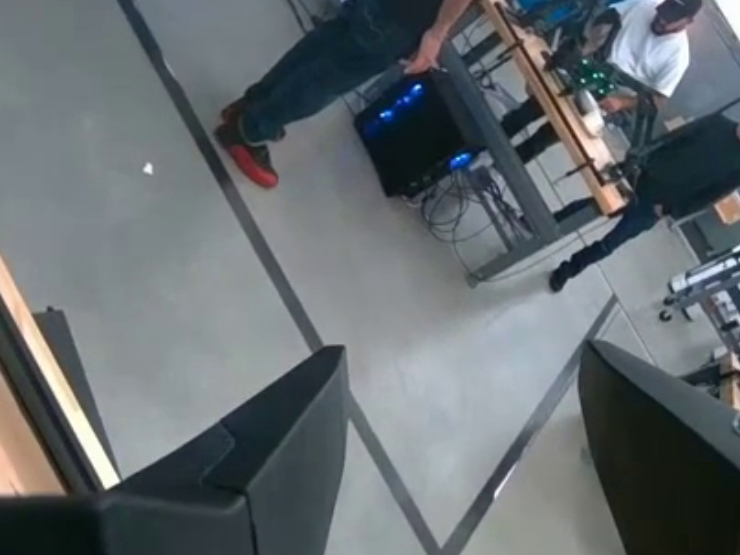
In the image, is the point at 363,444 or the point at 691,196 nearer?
the point at 363,444

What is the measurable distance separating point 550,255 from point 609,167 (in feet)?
3.55

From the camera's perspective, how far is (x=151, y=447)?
1.51 m

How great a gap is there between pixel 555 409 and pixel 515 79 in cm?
194.3

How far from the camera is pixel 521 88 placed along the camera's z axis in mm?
3514

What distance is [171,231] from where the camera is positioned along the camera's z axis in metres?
1.86

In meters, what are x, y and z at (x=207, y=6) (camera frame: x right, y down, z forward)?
(-0.686, -1.155, 2.543)

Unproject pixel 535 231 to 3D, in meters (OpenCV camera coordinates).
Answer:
(0.816, -0.225, 2.869)

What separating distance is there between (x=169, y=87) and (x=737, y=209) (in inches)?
153.64

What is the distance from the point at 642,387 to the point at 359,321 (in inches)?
88.63

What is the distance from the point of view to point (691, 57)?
3090mm

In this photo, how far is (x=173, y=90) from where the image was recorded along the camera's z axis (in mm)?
2158

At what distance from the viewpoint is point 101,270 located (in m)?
1.64

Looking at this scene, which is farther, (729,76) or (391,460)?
(729,76)

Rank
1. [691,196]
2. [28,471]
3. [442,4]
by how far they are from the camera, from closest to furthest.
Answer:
[28,471] → [442,4] → [691,196]

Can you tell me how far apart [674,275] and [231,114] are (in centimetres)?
467.2

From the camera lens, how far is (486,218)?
127.74 inches

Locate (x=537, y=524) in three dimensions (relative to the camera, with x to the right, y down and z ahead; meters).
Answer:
(0.731, 1.075, 2.558)

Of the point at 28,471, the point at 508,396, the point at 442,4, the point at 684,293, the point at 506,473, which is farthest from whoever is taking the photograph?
the point at 684,293

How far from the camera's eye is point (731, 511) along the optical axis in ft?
0.20

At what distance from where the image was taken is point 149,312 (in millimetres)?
1683

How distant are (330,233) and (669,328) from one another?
385.6 centimetres
